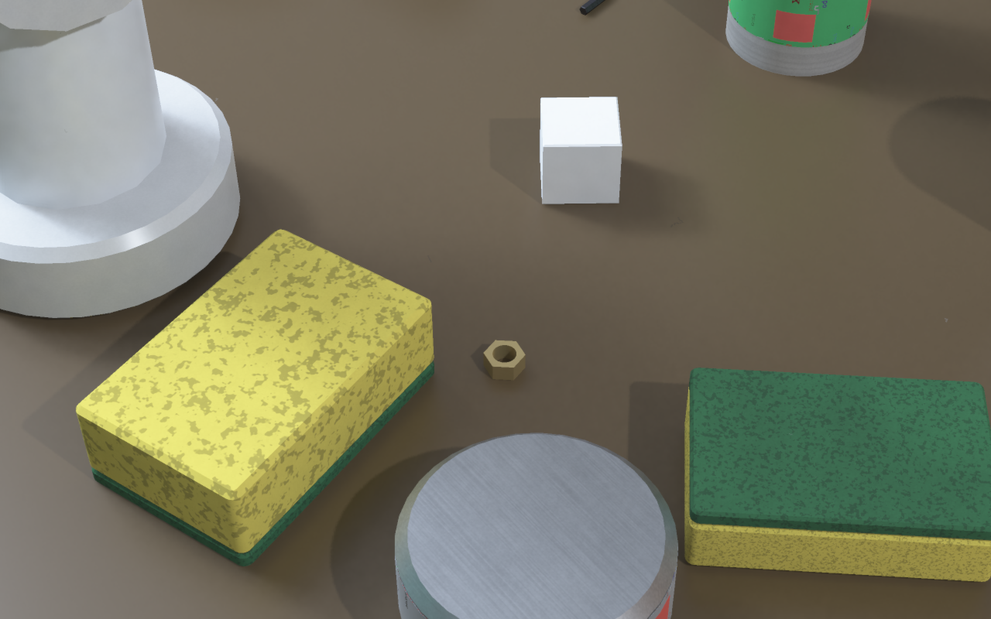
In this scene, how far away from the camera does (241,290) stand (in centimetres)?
58.6

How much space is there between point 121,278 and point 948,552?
11.76 inches

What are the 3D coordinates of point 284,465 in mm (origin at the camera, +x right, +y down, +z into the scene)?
(-66, 49, 540)

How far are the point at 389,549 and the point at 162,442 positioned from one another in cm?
8.0

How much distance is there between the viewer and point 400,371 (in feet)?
1.912

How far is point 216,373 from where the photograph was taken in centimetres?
55.9

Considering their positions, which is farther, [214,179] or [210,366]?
[214,179]

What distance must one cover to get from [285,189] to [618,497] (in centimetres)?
22.2

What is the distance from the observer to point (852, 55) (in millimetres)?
731

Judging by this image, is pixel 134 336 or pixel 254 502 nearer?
pixel 254 502

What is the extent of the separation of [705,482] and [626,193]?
0.172 m

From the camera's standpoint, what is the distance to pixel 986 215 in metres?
0.665

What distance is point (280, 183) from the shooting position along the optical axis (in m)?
0.681

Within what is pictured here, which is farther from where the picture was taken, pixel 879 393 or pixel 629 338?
pixel 629 338

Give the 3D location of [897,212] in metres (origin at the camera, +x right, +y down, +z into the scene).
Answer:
(0.156, -0.038, 0.666)

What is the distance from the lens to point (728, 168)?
27.00 inches

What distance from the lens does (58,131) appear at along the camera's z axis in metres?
0.595
